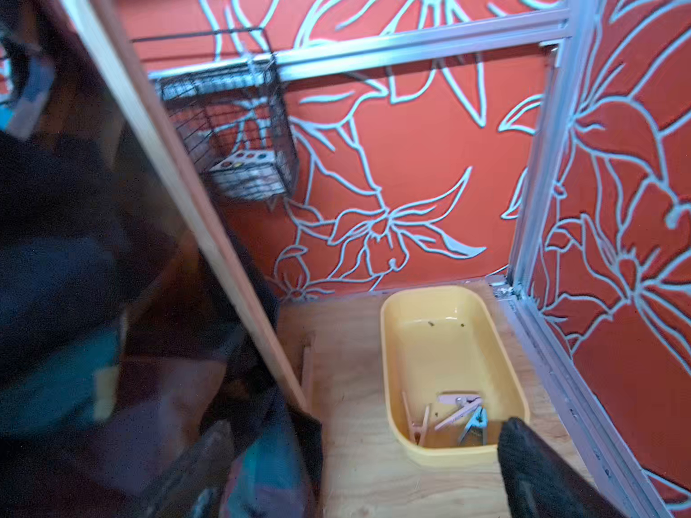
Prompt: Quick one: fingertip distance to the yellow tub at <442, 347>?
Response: 16.7 inches

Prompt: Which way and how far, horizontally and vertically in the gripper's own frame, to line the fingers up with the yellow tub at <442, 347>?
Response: right: 4.6 inches and down: 9.8 inches

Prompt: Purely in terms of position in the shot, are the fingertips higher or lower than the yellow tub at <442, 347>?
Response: lower

